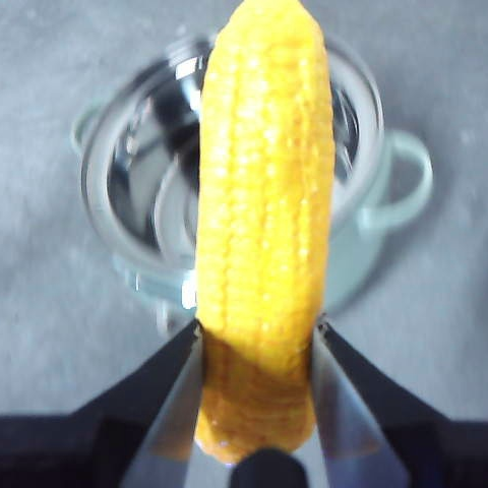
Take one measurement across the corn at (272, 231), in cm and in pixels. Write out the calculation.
Physical size ≈ 3.3 cm
Endpoints: (197, 229), (327, 233)
Size in the image = sqrt((327 - 197)^2 + (233 - 229)^2) = 130 px
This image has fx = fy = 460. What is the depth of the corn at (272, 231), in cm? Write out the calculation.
Depth = focal length * physical size / size in the image = 460 * 3.3 / 130 = 11.7 cm
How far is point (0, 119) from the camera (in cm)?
63.1
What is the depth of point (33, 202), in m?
0.544
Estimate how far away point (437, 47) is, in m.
0.515
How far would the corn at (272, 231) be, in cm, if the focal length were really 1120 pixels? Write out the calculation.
Depth = focal length * physical size / size in the image = 1120 * 3.3 / 130 = 28.4 cm
